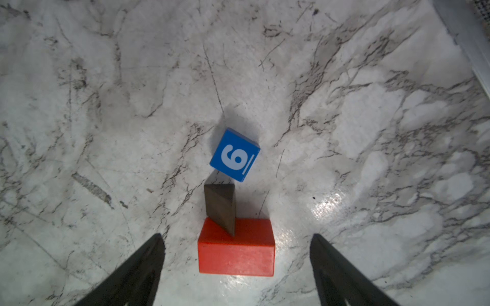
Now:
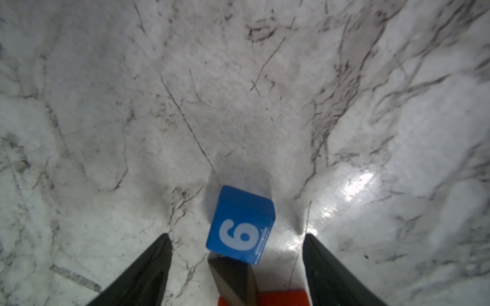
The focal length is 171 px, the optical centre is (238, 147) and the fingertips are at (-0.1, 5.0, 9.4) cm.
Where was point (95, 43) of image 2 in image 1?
[165, 11]
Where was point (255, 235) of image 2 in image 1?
[245, 159]
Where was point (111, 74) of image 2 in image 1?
[170, 34]
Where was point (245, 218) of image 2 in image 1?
[240, 145]
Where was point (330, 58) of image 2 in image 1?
[308, 57]
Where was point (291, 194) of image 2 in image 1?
[272, 142]
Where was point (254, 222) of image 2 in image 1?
[246, 150]
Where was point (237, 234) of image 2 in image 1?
[233, 157]
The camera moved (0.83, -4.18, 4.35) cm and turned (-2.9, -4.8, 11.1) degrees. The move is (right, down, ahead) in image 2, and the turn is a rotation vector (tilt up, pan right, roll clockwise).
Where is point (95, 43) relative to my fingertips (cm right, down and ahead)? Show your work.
Same point in image 1: (165, 11)
Lens distortion: small
Without the rotation = (165, 11) rotated by (2.9, 4.8, -11.1) degrees = (154, 18)
Shift in x = 154 − 95 = 59 px
Pixels from centre = 154 − 238 = -84 px
Depth = (focal length × move right − pixels from centre × move ahead) ÷ shift = (171 × 0.83 − (-84) × 4.35) ÷ 59 = (141.93 − (-365.4)) ÷ 59 = 507.33 ÷ 59 = 8.6 cm
Right of the camera ≈ -7.2 cm
Down from the camera ≈ -4.9 cm
From the fingertips = (right, down, depth) − fingertips = (-7.2, -4.9, 8.6) − (-0.1, 5.0, 9.4) = (-7.1, -9.9, -0.8) cm
Would the fingertips close on that exact spot? no
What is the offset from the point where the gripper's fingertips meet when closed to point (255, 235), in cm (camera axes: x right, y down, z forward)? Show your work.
Same point in image 1: (245, 159)
Lens distortion: small
Without the rotation = (245, 159) rotated by (2.9, 4.8, -11.1) degrees = (261, 147)
Shift in y = 147 − 235 = -88 px
Pixels from centre = 147 − 147 = 0 px
Depth = (focal length × move down − pixels from centre × move ahead) ÷ shift = (171 × (-4.18) − 0 × 4.35) ÷ (-88) = (-714.78 − 0) ÷ (-88) = -714.78 ÷ (-88) = 8.1 cm
Right of the camera ≈ 0.8 cm
Down from the camera ≈ 3.9 cm
From the fingertips = (right, down, depth) − fingertips = (0.8, 3.9, 8.1) − (-0.1, 5.0, 9.4) = (0.9, -1.1, -1.3) cm
Would the fingertips close on that exact spot? maybe
